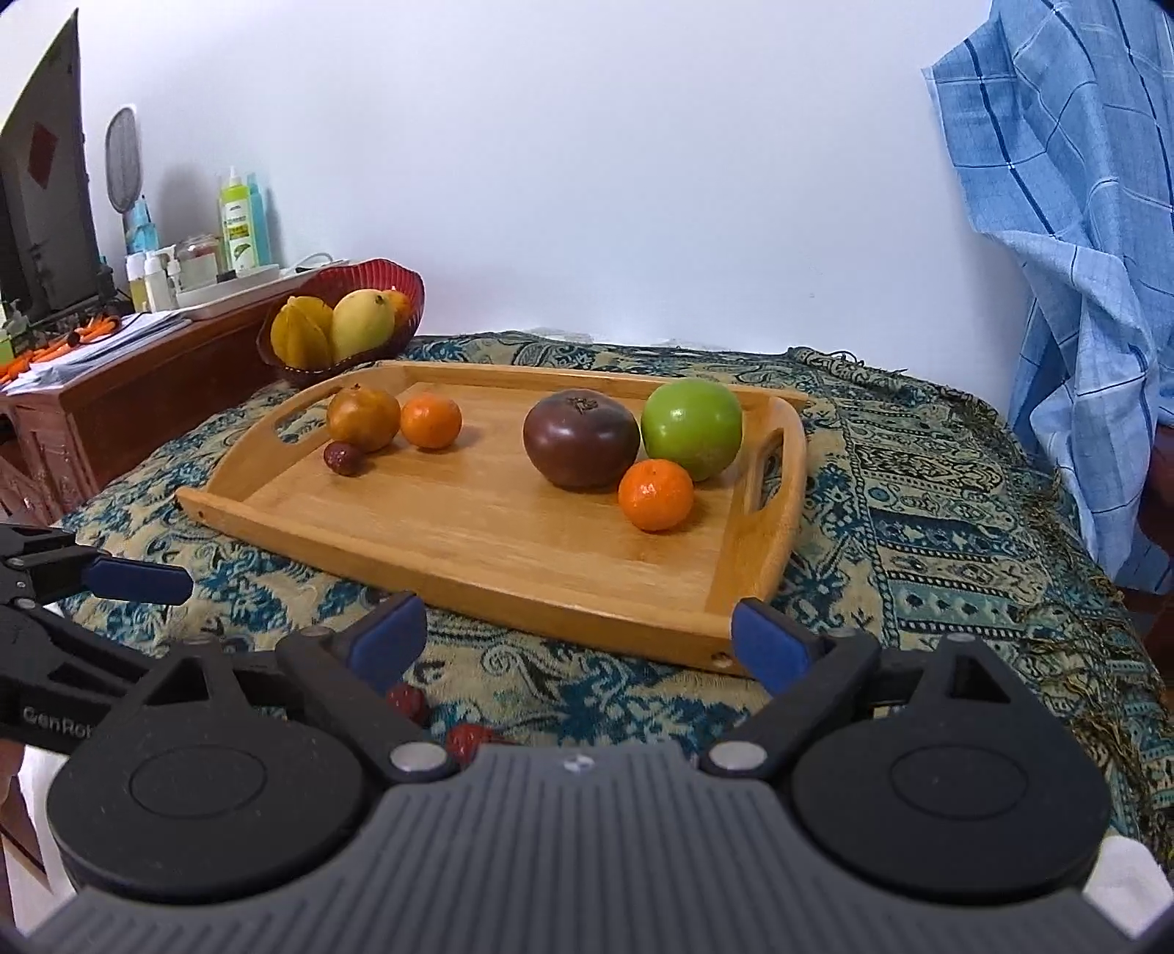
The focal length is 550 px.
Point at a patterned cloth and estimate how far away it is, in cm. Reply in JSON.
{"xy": [931, 528], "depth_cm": 27.2}
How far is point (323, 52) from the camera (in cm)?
63.4
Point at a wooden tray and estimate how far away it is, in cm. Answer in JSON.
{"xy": [467, 528], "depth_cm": 28.5}
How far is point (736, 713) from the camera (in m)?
0.185
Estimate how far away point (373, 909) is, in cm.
3.3
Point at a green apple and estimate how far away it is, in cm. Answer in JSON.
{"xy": [690, 422], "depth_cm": 28.4}
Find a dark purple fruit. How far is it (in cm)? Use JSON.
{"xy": [580, 439], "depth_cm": 29.1}
